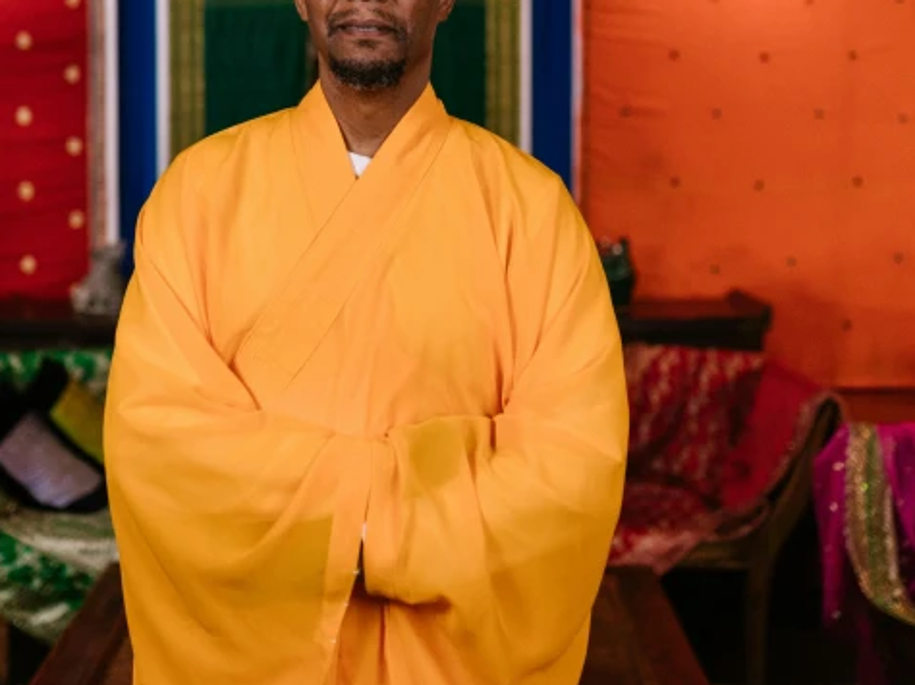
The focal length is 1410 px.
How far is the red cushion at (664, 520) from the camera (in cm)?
407.4
